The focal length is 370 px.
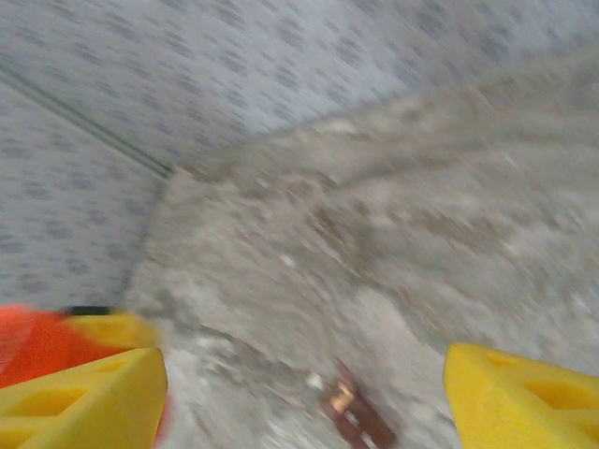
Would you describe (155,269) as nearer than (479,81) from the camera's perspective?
No

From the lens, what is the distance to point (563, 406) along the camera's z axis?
7.0cm

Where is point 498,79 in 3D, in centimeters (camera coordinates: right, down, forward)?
(25.7, -18.9, 47.1)

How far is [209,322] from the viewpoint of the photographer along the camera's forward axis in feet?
1.980

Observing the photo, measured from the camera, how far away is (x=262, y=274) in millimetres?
577

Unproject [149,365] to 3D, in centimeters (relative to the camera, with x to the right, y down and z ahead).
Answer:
(-3.6, 3.3, 8.5)

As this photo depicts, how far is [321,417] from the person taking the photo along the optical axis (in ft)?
1.390

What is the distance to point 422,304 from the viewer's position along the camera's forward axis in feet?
1.343

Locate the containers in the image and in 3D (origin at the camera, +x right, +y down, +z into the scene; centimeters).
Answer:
(360, 426), at (6.1, 20.6, 37.1)

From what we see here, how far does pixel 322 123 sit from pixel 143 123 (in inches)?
16.18

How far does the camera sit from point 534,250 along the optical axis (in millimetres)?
365

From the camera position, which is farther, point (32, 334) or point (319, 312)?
point (319, 312)

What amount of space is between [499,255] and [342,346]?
0.206m

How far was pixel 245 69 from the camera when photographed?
1.929ft

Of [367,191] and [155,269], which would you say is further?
[155,269]

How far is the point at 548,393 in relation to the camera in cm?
7.1

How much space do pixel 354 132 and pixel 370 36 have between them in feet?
0.472
